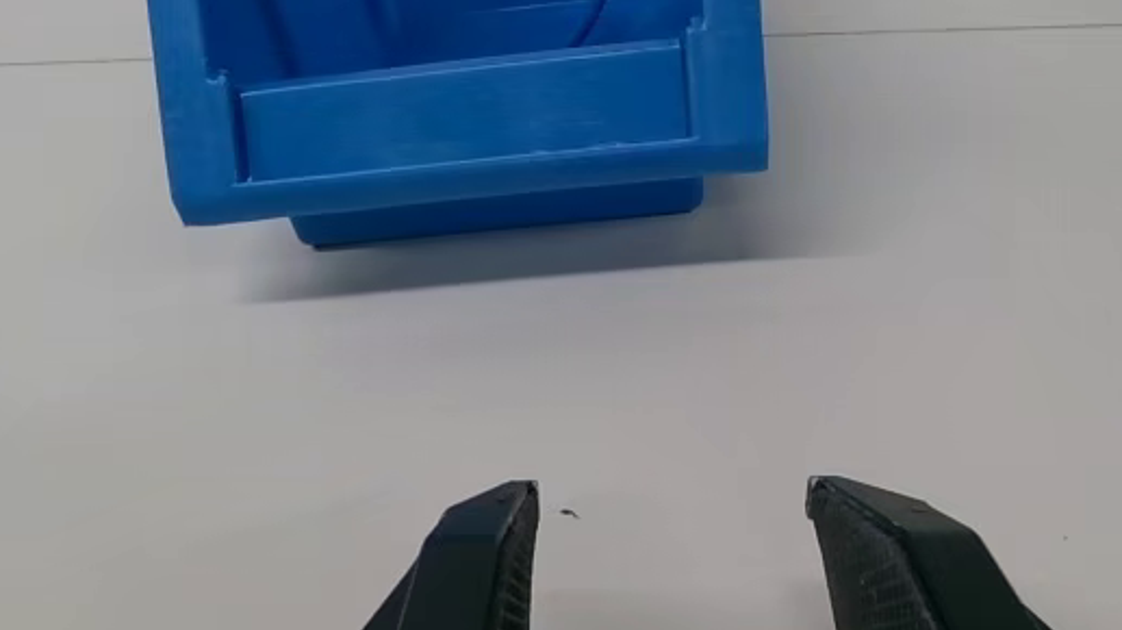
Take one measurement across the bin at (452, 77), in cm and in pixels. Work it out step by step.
Actual span ≈ 12.1 cm
Edge pixels: (157, 77), (762, 77)
Span in the image = 762 - 157 = 605 px
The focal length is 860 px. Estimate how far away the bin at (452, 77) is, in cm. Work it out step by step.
Distance = focal length · actual span / span in the image = 860 · 12.1 / 605 = 17.2 cm
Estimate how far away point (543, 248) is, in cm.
20.4
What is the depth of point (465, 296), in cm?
19.9
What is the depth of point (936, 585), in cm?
7.0
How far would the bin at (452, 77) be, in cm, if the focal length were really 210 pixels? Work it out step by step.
Distance = focal length · actual span / span in the image = 210 · 12.1 / 605 = 4.2 cm
